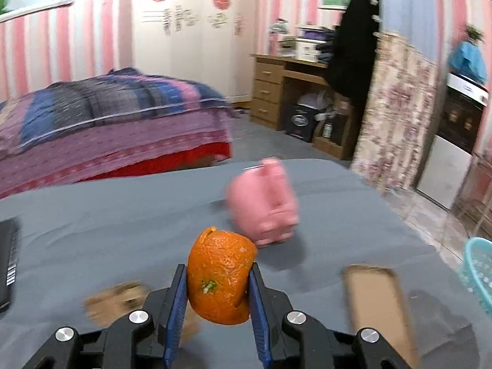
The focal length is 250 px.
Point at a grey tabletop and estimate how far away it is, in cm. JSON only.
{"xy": [64, 221], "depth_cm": 29.4}
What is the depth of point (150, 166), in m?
1.13
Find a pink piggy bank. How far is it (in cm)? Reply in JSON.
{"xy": [265, 208], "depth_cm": 25.6}
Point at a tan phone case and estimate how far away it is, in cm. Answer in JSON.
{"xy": [378, 312], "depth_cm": 20.3}
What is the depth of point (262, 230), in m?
0.26
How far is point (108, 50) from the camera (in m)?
2.21
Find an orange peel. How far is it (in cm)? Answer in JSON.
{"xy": [220, 276], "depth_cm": 10.0}
